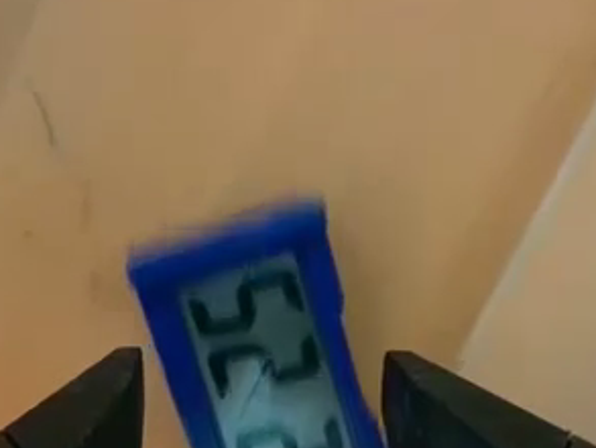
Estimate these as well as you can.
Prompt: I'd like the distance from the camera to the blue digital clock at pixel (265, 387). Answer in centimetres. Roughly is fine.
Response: 12

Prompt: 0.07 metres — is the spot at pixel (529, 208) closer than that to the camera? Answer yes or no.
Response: no

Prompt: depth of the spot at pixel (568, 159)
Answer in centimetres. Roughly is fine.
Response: 14

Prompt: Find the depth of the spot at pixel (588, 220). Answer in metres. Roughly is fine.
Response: 0.14

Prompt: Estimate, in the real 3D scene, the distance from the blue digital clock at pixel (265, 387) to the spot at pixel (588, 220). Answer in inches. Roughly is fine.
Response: 3

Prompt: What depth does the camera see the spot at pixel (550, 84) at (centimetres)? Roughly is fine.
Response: 14

